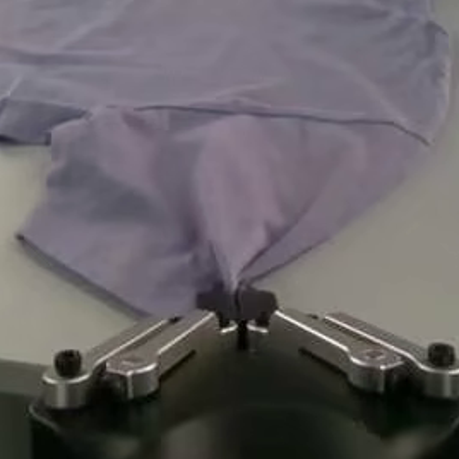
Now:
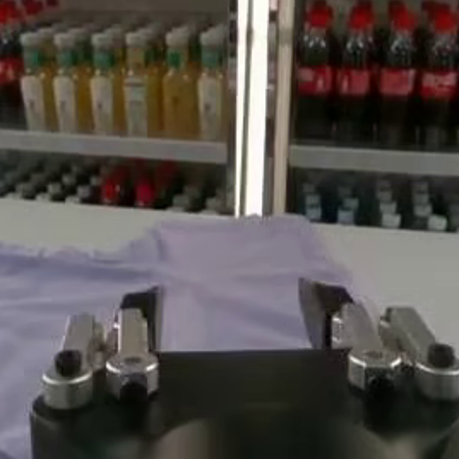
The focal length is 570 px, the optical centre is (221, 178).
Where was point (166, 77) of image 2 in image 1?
out of view
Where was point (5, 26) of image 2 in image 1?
out of view
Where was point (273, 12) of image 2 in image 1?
out of view
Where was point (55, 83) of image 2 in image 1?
out of view
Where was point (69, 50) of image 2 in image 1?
out of view
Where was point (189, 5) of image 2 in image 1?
out of view
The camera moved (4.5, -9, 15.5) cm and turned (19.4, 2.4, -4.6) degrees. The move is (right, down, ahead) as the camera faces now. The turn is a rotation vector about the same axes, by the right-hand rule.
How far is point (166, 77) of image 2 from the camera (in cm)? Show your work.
Same point in image 1: out of view, so can't triangulate
Estimated depth ≈ 106.8 cm
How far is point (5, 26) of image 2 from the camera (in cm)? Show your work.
Same point in image 1: out of view, so can't triangulate
Estimated depth ≈ 112.1 cm
